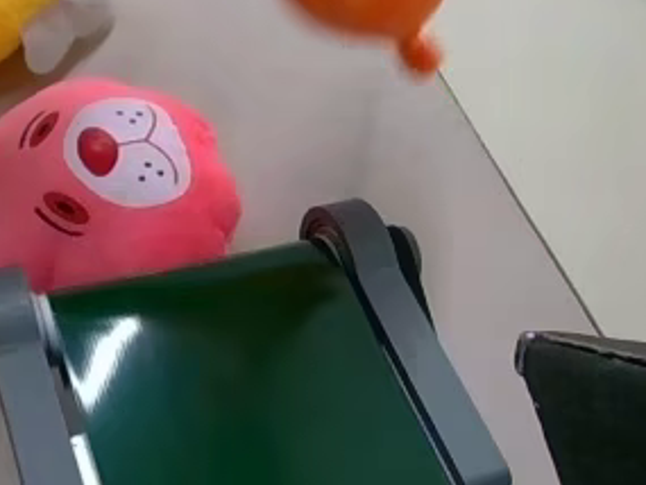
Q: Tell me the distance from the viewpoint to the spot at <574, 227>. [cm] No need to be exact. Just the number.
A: 37
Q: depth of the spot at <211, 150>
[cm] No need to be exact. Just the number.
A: 30
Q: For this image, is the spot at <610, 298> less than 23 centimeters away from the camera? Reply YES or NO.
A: NO
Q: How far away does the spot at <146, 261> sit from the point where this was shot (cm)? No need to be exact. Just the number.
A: 27
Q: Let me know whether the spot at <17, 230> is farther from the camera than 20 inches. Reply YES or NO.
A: NO
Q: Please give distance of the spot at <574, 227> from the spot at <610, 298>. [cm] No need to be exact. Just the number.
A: 3
